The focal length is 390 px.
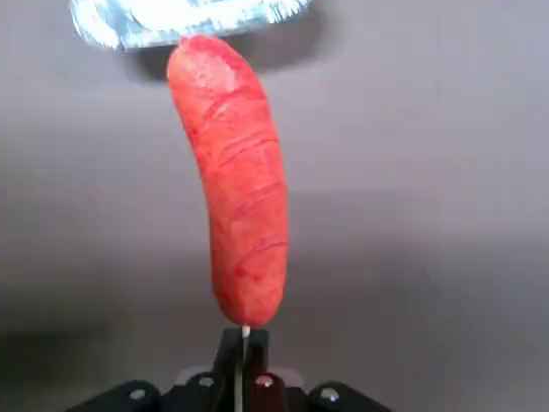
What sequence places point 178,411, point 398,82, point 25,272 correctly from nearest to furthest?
point 178,411 < point 398,82 < point 25,272

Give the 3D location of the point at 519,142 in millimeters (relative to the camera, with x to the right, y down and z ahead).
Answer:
(184, -48, 298)

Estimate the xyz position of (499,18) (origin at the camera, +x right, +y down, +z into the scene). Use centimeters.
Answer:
(16.1, -13.4, 28.7)

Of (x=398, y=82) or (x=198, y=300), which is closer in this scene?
(x=398, y=82)

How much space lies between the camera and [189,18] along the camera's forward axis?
262 mm

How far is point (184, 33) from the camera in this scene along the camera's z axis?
249 mm

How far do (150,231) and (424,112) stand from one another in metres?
0.230

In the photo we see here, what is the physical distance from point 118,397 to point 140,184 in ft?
0.749

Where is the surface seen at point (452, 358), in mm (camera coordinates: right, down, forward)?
(148, 127, 322)

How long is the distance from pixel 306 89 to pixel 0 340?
0.330m

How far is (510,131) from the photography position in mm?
297

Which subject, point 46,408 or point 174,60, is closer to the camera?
point 174,60

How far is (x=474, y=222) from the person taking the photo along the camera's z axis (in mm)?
307

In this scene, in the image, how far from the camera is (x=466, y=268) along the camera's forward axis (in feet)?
1.022

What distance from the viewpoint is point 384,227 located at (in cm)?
30.8

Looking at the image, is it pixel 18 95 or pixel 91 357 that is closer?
pixel 18 95

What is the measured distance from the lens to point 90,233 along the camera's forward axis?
31.3cm

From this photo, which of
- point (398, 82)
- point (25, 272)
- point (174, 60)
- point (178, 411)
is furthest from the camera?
point (25, 272)

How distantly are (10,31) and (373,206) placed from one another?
304 mm

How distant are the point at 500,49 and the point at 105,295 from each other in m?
0.358

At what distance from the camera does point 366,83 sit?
0.965 feet

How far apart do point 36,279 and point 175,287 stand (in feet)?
0.383

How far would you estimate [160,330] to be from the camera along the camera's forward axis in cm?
32.3
